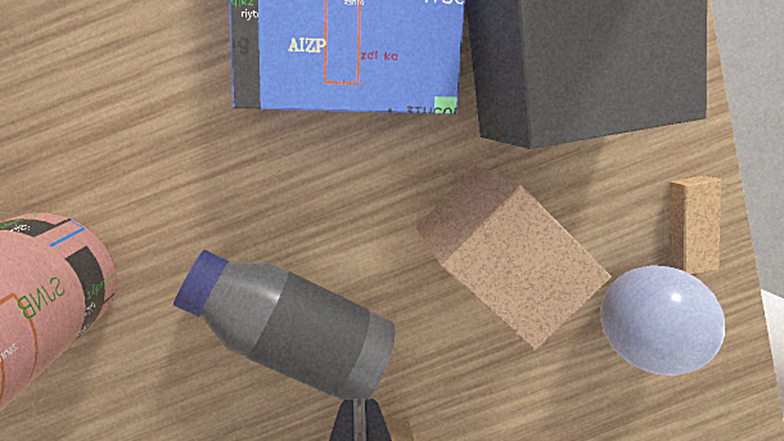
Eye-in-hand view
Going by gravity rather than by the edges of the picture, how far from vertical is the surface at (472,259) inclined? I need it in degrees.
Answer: 90°.
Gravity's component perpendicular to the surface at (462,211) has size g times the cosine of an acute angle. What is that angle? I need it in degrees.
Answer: 90°.
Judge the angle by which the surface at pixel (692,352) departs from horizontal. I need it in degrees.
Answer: 10°.
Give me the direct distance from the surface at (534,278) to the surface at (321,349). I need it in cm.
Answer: 10.1 cm.
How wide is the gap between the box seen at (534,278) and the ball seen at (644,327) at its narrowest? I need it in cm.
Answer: 3.7 cm.
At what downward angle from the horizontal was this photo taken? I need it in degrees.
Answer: 74°.
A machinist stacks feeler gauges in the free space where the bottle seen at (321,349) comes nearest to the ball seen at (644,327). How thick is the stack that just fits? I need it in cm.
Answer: 11.4 cm.
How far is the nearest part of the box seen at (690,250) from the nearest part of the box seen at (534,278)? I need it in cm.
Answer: 7.2 cm.
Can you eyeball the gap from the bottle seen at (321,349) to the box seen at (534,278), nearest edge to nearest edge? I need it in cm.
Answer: 4.3 cm.
